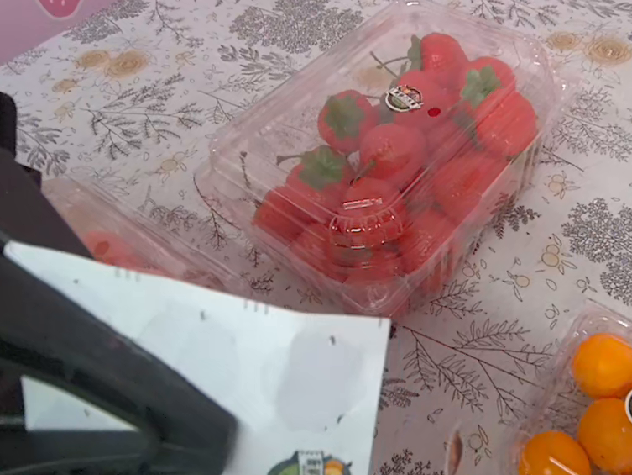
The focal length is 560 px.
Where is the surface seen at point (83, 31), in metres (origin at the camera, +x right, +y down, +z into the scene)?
(-0.229, -0.200, 0.644)

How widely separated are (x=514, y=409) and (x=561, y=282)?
0.272 feet

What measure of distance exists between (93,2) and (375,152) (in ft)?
1.717

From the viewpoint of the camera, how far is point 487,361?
0.308 m

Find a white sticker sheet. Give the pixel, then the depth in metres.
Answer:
(258, 420), 0.118 metres

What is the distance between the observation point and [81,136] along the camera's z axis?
0.525 metres

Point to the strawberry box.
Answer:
[387, 156]

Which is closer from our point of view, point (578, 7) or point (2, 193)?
point (2, 193)

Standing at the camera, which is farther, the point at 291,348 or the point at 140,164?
the point at 140,164

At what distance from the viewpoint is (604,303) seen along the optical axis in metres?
0.310

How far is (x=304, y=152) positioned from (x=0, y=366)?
0.256 metres

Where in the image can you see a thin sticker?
(452,462)

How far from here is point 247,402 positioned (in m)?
0.117

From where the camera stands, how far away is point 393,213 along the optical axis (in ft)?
1.043

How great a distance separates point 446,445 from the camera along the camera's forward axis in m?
0.286

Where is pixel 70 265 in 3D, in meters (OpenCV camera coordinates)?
(-0.043, 0.004, 0.116)

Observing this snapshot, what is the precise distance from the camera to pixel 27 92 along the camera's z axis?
23.05 inches

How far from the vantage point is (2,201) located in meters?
0.126

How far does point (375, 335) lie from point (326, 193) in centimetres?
23.1
